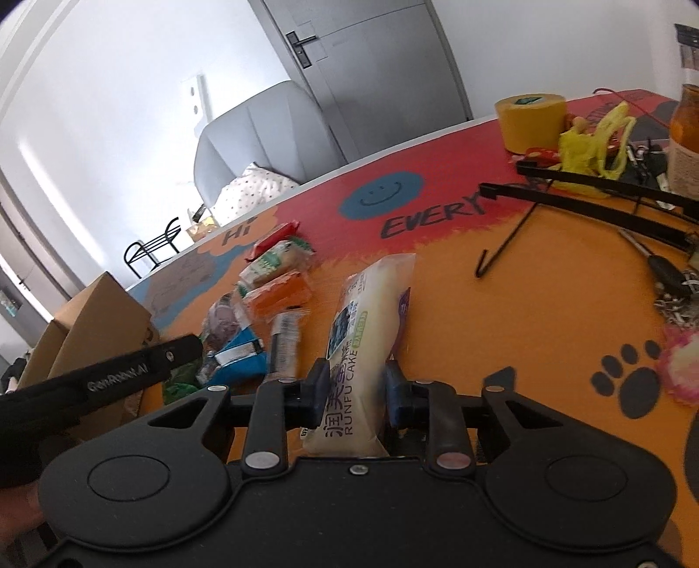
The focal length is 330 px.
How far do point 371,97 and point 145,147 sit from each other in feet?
4.801

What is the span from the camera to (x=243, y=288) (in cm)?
27.9

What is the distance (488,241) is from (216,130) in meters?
1.008

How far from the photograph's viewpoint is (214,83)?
145.9 centimetres

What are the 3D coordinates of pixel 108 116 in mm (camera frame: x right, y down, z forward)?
(-1659, -1140, 1448)

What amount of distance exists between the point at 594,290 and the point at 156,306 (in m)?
0.494

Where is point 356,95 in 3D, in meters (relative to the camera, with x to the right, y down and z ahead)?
(-0.015, -1.071, 1.592)

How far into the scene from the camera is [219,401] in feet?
0.264

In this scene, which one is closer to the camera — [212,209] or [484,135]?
[484,135]

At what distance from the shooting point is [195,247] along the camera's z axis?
19.44 inches

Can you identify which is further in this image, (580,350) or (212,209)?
(212,209)

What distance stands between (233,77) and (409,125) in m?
1.058

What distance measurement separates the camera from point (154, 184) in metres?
1.815

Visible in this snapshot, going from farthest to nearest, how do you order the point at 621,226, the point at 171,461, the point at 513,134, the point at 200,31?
the point at 200,31
the point at 513,134
the point at 621,226
the point at 171,461

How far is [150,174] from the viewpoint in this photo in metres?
1.767

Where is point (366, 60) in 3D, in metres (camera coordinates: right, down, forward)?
(0.040, -1.239, 1.457)

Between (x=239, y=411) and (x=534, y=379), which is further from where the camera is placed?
(x=534, y=379)

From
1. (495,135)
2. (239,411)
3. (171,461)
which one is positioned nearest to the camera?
(171,461)

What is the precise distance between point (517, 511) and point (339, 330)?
11.5 cm

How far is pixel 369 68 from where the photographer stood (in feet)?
4.895

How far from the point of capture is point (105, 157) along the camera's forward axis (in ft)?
5.338

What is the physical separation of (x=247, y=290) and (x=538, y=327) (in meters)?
0.231

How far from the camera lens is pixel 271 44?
4.435ft
